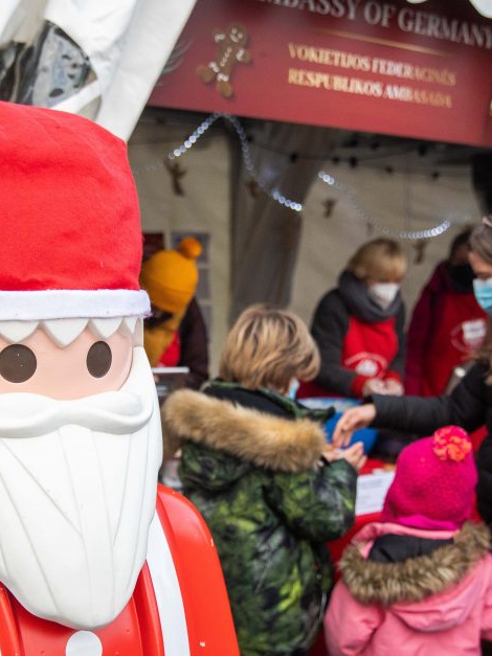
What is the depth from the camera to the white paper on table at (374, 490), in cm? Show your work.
Edge pixels: (376, 471), (376, 512)
Physical size across the view ≈ 13.9 cm
Apparent size = 512 − 471 = 41 px
Focal length ≈ 830 px
Depth = focal length × physical size / apparent size = 830 × 13.9 / 41 = 281.4 cm
